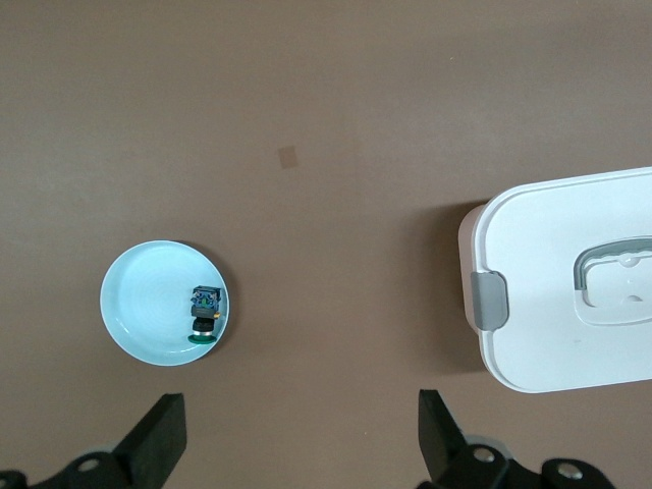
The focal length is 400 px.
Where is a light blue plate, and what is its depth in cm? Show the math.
Location: (148, 284)
Edge pixels: (164, 240), (164, 365)
Size in pixels = 365 − 240 = 125 px
Actual size ≈ 18.3 cm
Depth = focal length × actual size / size in pixels = 400 × 18.3 / 125 = 58.6 cm
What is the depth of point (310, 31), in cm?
53.7
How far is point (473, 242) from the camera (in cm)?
42.8
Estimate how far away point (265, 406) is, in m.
0.603
